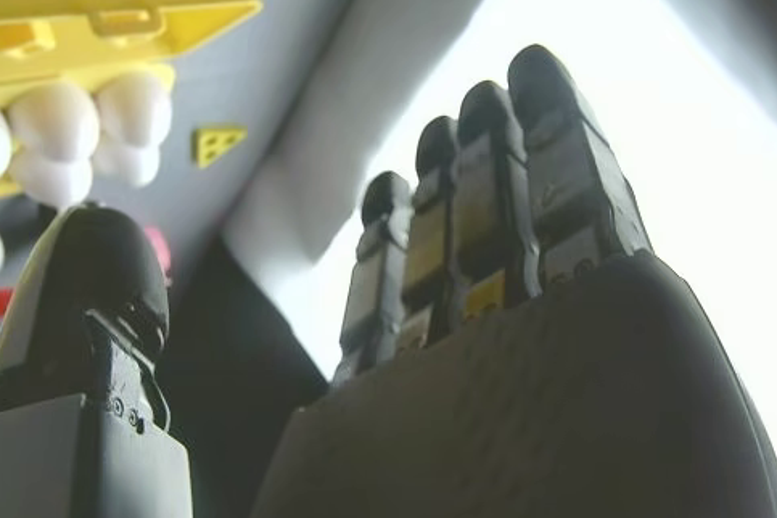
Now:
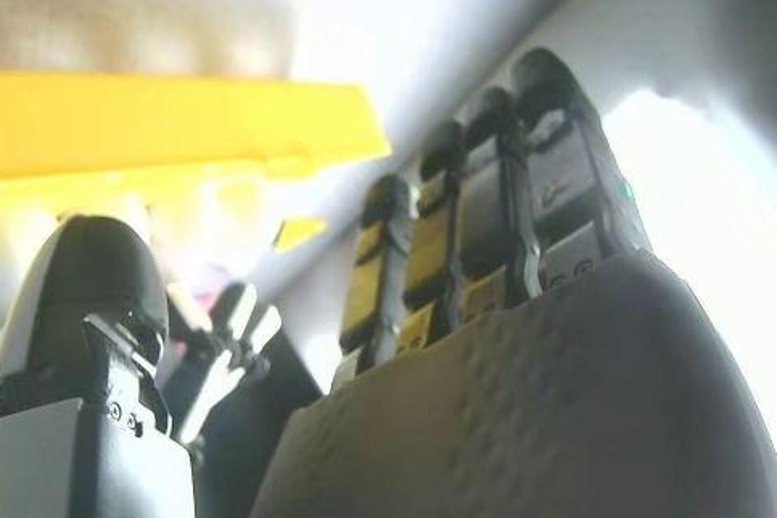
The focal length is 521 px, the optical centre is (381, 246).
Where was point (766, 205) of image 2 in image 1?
[686, 17]
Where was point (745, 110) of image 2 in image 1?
out of view
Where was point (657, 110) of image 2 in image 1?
out of view
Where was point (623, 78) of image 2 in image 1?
out of view
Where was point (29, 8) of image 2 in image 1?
out of view
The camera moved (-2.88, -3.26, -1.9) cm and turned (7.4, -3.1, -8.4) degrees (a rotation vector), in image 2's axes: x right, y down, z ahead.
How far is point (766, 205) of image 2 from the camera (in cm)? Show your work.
In image 1: (686, 17)
Lens distortion: small
With the camera's turn undone = (686, 17) rotated by (-7.4, 3.1, 8.4) degrees = (737, 134)
Parallax in y = 134 - 205 = -71 px
Pixels from centre = 134 - 246 = -112 px
Depth = (focal length * move down - pixels from centre * move ahead) / parallax = (521 * (-3.26) - (-112) * (-1.9)) / (-71) = (-1698.46 - 212.8) / (-71) = -1911.26 / (-71) = 26.9 cm
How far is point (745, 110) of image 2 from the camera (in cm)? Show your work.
In image 1: out of view, so can't triangulate
Depth by eye ≈ 27.0 cm
